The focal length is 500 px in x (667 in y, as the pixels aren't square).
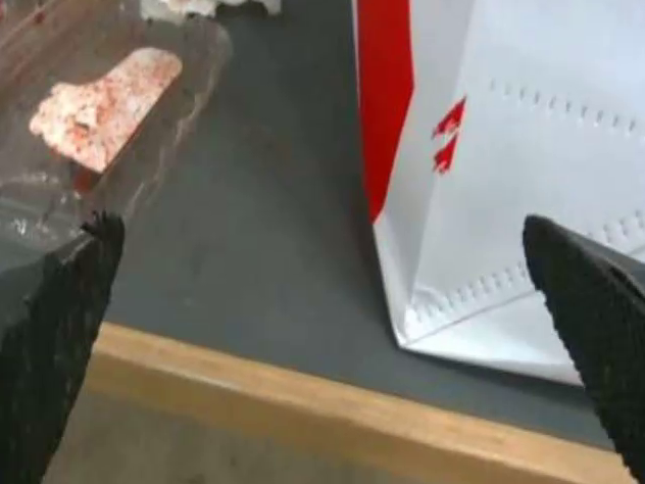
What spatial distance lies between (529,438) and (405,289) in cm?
6.9

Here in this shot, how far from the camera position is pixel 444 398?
22.4 centimetres

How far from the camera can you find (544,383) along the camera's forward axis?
9.21 inches

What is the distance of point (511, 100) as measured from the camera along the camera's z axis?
0.574ft

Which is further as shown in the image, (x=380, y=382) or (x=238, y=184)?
(x=238, y=184)

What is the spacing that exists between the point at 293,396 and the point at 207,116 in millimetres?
170

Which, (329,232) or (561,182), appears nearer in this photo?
(561,182)

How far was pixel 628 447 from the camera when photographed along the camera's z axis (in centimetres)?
9.6

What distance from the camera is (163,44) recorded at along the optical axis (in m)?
0.368

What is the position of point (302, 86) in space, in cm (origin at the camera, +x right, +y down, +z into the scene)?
(-1.5, -8.6, 36.1)

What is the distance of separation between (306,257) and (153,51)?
18.5 cm

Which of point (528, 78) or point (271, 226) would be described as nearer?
point (528, 78)

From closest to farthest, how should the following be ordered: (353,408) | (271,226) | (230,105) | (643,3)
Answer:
1. (643,3)
2. (353,408)
3. (271,226)
4. (230,105)

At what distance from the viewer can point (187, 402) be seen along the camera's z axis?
22.0 centimetres

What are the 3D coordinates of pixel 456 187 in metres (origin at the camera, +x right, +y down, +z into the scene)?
(0.051, -0.016, 0.194)

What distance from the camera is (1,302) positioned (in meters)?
0.084

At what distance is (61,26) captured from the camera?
365 mm

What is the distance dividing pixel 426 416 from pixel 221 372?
0.293ft

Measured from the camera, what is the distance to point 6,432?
75 mm

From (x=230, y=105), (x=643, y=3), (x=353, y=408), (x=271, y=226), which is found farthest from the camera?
(x=230, y=105)

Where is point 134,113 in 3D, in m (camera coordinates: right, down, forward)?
(-0.115, -0.059, 0.295)

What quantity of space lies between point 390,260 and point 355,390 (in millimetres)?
46

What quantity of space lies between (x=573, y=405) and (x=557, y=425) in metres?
0.012
